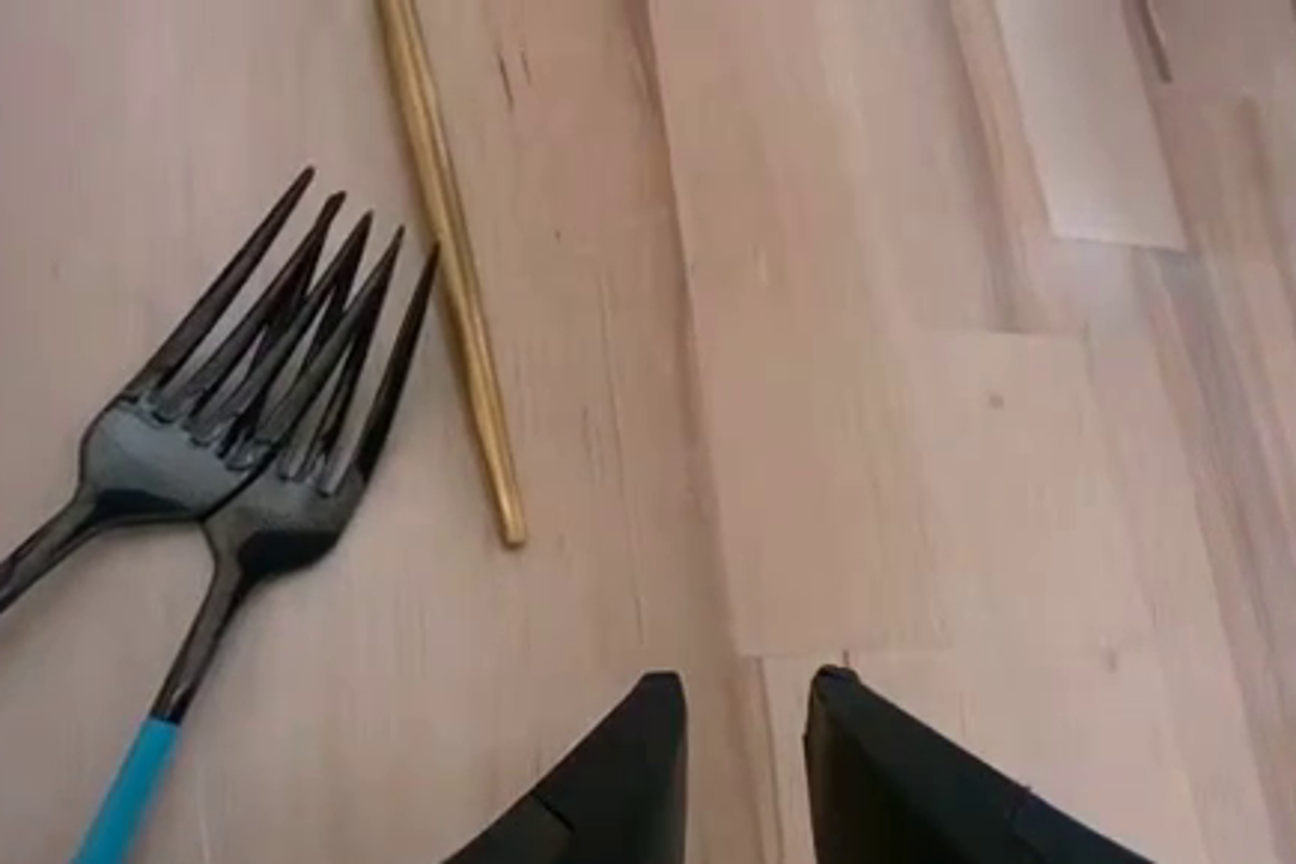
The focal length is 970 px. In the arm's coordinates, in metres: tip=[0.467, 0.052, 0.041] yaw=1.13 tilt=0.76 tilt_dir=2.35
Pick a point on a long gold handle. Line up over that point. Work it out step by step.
Long gold handle: at (457, 275)
Going straight down, the gripper lands at: (638, 757)
Gap right in the picture ≈ -0.035 m
Gap up in the picture ≈ 0.079 m
Picture right, in the arm's axes = (cos(yaw), sin(yaw)) = (cos(1.13), sin(1.13)) = (0.427, 0.904)
Picture up, in the arm's axes = (-sin(yaw), cos(yaw)) = (-0.904, 0.427)
Move = gap right · picture right + gap up · picture up = -0.035 · (0.427, 0.904) + 0.079 · (-0.904, 0.427) = (-0.086, 0.002) m
Target = tip + move = (0.467, 0.052) + (-0.086, 0.002) = (0.381, 0.054) m
Length of the move = √((-0.086)² + 0.002²) = 0.086 m
Lined up to begin with (within 0.02 m)? 0.086 ≥ 0.02, so no
